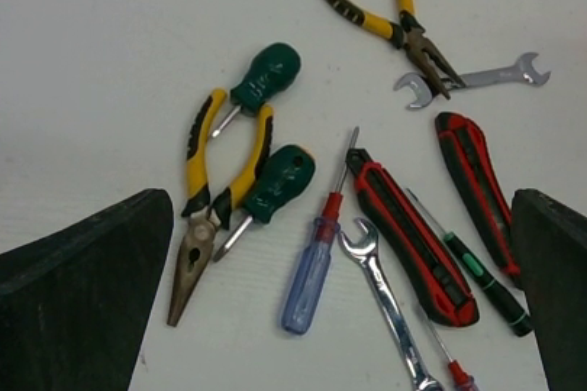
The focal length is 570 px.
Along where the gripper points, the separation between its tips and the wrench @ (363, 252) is 11.7 centimetres.
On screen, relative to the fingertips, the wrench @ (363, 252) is lower.
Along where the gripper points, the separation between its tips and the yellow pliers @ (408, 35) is 29.7 centimetres.
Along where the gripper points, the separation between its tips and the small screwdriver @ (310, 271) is 9.3 centimetres.
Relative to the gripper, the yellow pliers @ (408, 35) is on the right.
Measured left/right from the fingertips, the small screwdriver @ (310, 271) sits 2.9 centimetres to the left.
